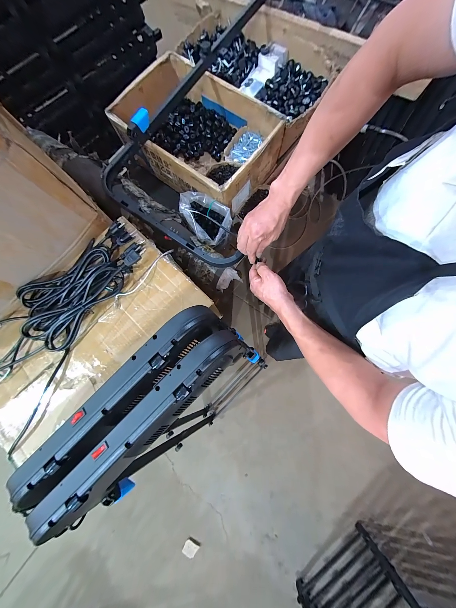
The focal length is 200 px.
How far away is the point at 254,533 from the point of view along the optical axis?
118.3cm

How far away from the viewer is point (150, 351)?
35.1cm

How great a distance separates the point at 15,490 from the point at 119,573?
146.6 cm

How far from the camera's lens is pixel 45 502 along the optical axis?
1.045 ft

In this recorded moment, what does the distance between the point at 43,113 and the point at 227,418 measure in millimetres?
2140

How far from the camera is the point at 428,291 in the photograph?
7.99 inches

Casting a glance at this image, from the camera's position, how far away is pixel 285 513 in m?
1.16

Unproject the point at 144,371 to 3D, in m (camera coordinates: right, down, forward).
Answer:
(-0.144, 0.116, 0.346)

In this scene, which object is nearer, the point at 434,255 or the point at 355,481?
the point at 434,255

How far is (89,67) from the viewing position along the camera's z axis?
107.1 centimetres

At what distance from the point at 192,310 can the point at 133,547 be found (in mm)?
1667

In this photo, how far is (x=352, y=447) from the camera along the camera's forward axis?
4.361 ft

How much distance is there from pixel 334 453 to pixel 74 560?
162.1 cm

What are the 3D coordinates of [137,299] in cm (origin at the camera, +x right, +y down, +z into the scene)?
(-21.5, -1.1, 48.1)

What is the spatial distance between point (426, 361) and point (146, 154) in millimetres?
933

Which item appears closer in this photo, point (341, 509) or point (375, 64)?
point (375, 64)

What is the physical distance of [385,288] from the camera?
9.37 inches

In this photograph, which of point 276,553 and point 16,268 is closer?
point 16,268

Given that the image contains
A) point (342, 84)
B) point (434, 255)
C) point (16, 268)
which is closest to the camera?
point (434, 255)

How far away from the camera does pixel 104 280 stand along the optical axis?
482mm

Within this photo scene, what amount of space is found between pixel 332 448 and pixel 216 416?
2.650 ft

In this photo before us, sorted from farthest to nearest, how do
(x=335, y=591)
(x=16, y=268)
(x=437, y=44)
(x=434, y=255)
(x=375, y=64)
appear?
(x=335, y=591)
(x=16, y=268)
(x=375, y=64)
(x=437, y=44)
(x=434, y=255)

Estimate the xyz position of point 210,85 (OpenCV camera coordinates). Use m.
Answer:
(-0.064, -0.791, 0.732)
